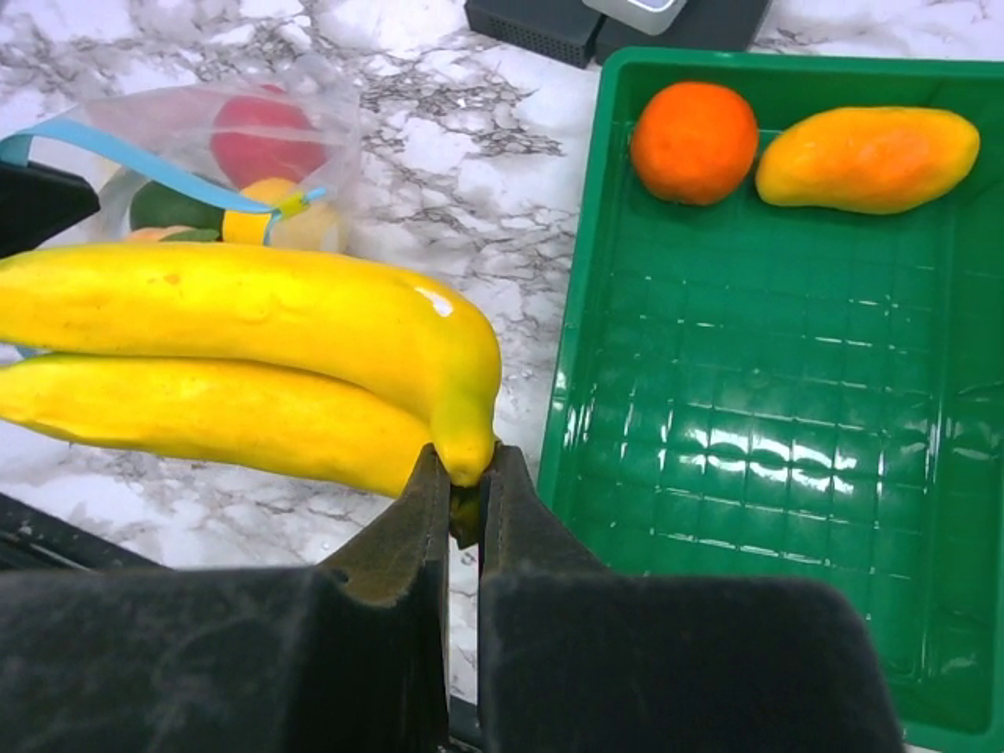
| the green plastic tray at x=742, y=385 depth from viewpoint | 15.6 in |
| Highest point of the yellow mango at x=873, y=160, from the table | 2.3 in |
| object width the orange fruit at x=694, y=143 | 2.9 in |
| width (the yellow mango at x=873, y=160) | 2.4 in |
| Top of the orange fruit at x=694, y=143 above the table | 2.9 in |
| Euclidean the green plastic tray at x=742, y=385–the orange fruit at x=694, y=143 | 6.0 in |
